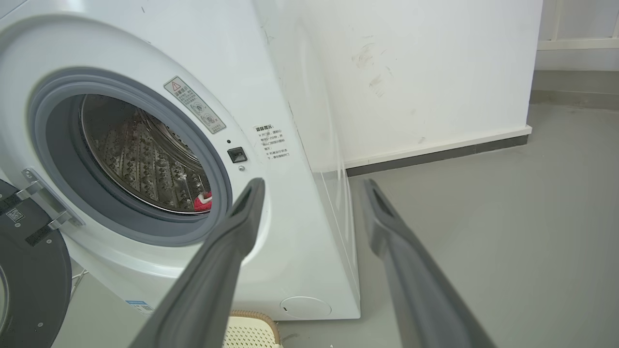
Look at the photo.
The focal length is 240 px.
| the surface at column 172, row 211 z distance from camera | 55.3 cm |
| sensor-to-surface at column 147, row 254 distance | 50.8 cm |
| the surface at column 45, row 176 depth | 41.3 cm |
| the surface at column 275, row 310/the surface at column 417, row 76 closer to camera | the surface at column 275, row 310 |
